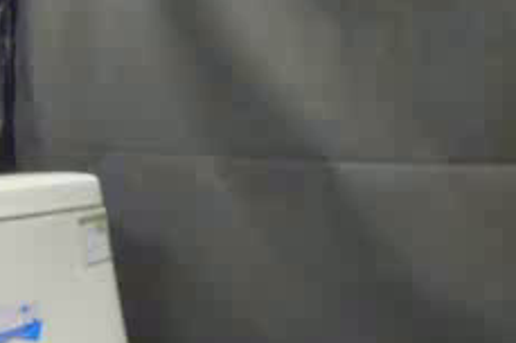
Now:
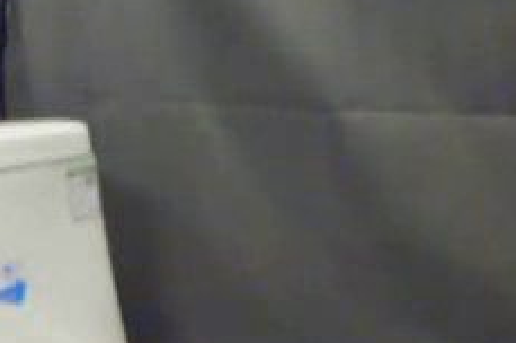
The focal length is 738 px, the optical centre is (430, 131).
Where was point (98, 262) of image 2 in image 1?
[109, 304]
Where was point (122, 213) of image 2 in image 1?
[131, 259]
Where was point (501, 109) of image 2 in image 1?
[487, 156]
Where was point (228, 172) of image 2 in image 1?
[231, 218]
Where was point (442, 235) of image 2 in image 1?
[434, 275]
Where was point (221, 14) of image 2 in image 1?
[223, 69]
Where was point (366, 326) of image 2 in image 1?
out of view
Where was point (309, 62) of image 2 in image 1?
[306, 114]
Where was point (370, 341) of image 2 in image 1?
out of view
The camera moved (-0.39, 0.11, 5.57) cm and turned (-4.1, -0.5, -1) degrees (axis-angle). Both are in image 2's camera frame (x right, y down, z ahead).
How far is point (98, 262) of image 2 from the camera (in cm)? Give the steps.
In image 1: (109, 304)
Lens distortion: too large to triangulate
Estimated depth ≈ 74.7 cm
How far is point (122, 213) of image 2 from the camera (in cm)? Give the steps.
In image 1: (131, 259)
Lens distortion: too large to triangulate
Estimated depth ≈ 93.9 cm
